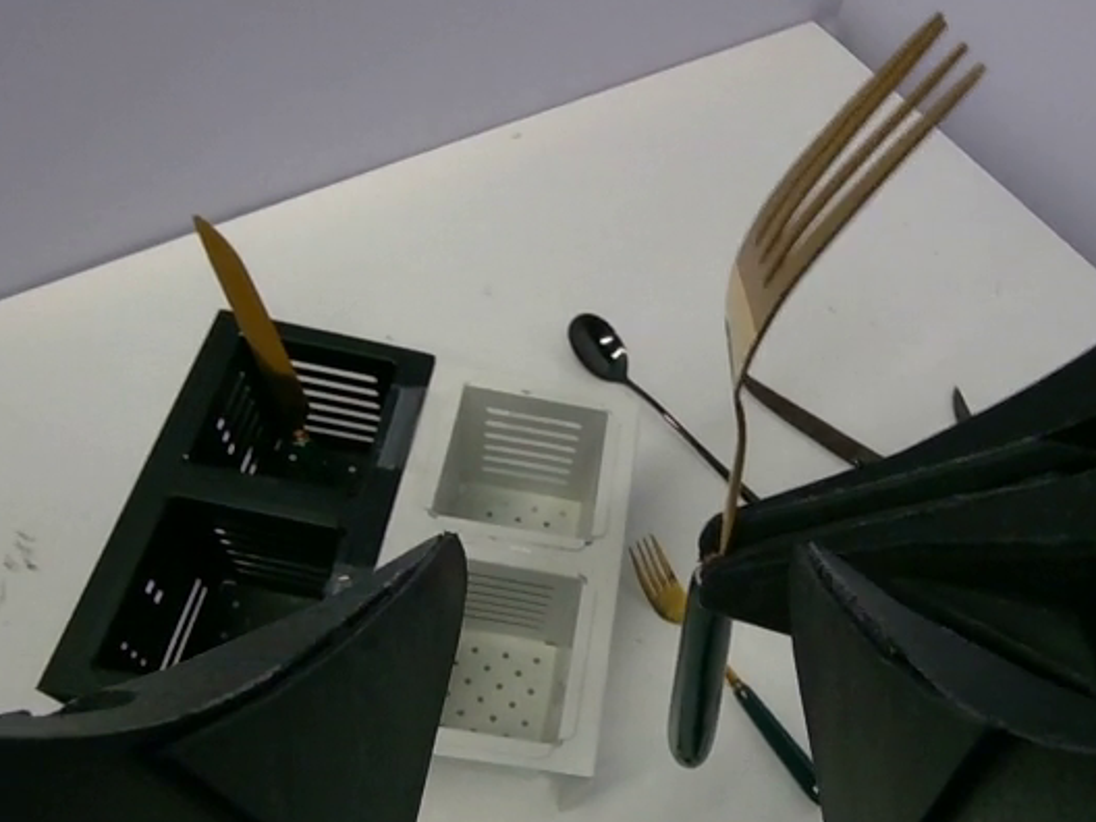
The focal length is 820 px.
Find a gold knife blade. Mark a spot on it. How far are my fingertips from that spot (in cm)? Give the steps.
Where the fingertips would meet: pixel (622, 556), depth ≈ 14.9 cm
Gold knife blade: pixel (231, 272), depth ≈ 37.8 cm
Ahead = object depth - fingertip depth = 37.8 - 14.9 = 22.9 cm
Right of the fingertips ≈ -19.3 cm
Down from the fingertips ≈ -10.5 cm
Distance = √(ahead² + right² + down²) = √(22.9² + (-19.3)² + (-10.5)²) = 31.7 cm
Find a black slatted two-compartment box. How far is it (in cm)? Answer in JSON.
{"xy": [245, 522], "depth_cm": 36.4}
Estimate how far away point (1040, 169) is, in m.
0.815
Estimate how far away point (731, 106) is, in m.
0.770
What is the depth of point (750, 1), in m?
0.780
